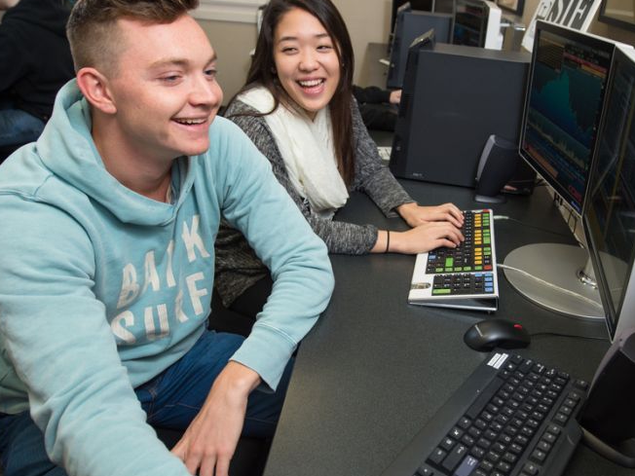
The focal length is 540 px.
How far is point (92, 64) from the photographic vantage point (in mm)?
877

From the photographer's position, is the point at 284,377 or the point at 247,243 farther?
the point at 247,243

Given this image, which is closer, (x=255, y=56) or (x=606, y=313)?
(x=606, y=313)

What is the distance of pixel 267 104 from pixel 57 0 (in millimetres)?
3201

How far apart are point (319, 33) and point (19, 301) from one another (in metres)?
0.94

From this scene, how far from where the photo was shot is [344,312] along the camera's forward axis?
0.99 metres

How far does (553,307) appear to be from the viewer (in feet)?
3.20

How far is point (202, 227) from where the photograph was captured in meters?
1.11

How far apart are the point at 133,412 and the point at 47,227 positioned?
28 cm

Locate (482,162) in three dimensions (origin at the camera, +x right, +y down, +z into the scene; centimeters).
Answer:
(46, -21, 147)

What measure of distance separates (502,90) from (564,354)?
2.69 feet

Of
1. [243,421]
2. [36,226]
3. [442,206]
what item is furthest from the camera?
[442,206]

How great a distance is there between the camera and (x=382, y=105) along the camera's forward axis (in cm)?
248

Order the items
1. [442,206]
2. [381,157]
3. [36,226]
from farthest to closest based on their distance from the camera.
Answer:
[381,157] → [442,206] → [36,226]

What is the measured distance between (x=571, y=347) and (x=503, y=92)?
31.4 inches

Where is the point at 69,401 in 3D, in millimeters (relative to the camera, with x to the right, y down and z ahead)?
(-311, 207, 735)

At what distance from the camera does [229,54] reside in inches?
189

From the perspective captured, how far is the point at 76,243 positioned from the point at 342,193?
737 mm

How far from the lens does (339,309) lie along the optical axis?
3.29 feet

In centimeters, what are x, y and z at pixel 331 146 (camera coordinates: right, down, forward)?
(4, -26, 154)

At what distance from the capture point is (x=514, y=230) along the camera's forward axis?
1.30 m

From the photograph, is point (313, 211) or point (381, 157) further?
point (381, 157)

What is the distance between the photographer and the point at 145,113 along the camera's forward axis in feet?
2.90
